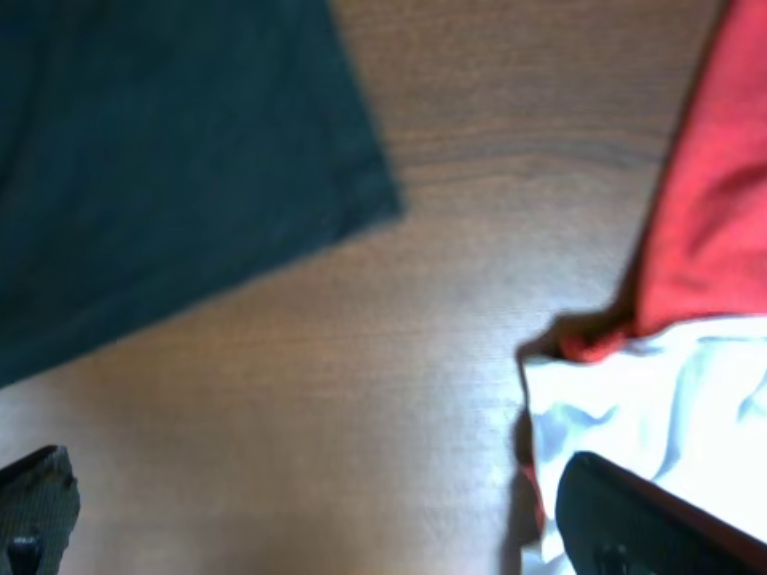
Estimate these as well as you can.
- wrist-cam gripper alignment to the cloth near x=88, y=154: left: 4.2 in; up: 1.1 in
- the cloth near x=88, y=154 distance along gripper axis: 6.7 in
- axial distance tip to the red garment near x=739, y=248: 5.7 in
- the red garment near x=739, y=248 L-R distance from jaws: right: 7.4 in
